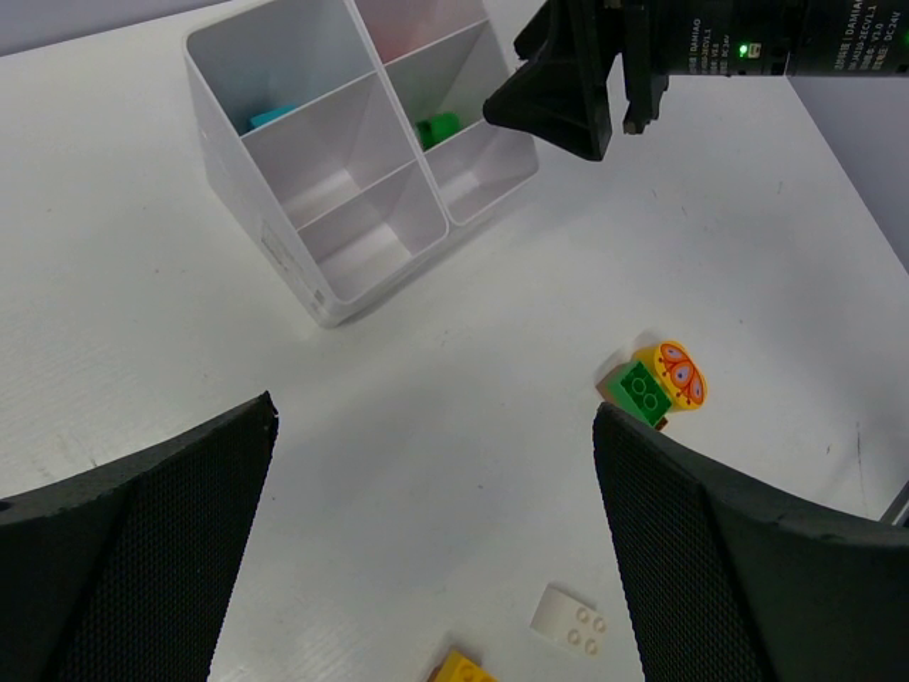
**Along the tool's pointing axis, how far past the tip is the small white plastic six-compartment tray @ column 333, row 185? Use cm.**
27.7 cm

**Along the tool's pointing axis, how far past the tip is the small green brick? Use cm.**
17.4 cm

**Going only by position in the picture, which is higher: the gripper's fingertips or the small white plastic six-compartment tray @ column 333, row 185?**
the small white plastic six-compartment tray @ column 333, row 185

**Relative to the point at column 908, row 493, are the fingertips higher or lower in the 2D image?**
higher

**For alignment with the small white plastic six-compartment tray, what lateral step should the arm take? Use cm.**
left: 8.8 cm

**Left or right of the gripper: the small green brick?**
right

